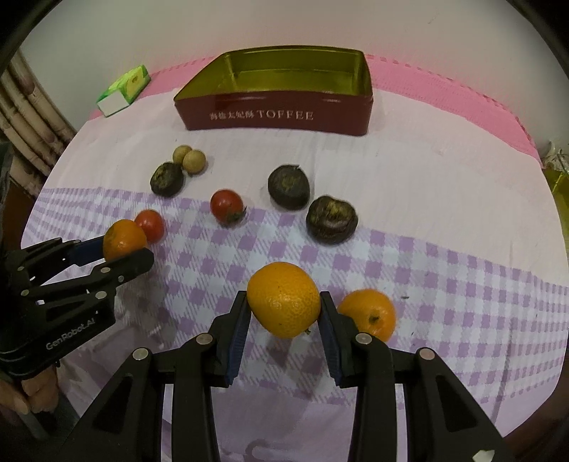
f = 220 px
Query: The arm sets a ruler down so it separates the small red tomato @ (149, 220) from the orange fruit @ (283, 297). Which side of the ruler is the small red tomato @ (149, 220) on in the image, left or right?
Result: Left.
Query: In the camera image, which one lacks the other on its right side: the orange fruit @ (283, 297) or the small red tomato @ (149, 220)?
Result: The orange fruit.
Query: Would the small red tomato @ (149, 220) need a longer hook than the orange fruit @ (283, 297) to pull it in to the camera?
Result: Yes.
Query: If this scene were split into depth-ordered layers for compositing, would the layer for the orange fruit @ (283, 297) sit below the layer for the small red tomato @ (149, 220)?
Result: No.
